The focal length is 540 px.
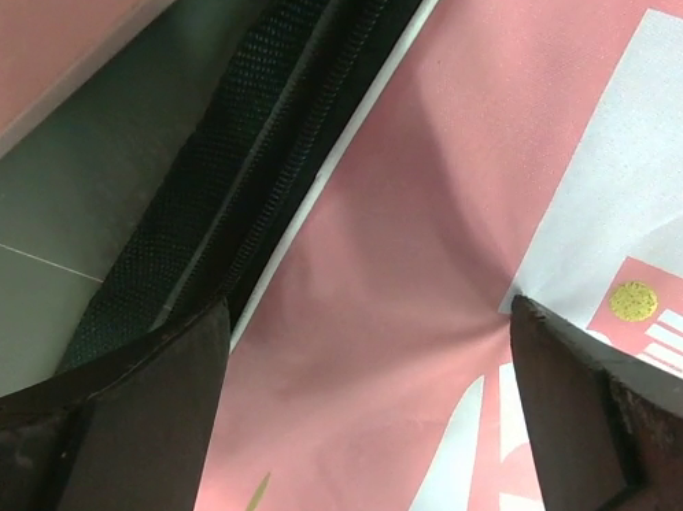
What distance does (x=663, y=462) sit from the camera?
0.063m

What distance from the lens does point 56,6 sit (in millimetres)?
101

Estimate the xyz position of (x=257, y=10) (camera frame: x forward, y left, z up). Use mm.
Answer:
(119, 19, 55)

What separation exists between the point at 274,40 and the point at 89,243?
7.9 centimetres

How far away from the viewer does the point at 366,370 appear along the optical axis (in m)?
0.152

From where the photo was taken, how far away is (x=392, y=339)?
0.477 feet

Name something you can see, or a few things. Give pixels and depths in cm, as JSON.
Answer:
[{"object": "black zipper", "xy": [274, 152], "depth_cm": 12.8}]

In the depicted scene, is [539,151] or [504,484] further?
[504,484]

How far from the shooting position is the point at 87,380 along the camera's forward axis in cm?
8.9

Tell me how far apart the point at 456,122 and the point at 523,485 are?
0.388 feet

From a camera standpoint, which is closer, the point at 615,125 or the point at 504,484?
the point at 615,125

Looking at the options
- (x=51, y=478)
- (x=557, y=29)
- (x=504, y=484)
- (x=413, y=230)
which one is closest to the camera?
(x=51, y=478)

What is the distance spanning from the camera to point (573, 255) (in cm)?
13.2

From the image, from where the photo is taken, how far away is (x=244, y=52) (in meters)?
0.121

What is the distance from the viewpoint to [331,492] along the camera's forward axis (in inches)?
7.02

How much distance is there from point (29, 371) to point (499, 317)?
0.485 ft

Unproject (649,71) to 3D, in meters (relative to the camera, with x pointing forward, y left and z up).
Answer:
(0.110, -0.066, 0.039)

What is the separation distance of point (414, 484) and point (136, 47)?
5.89 inches
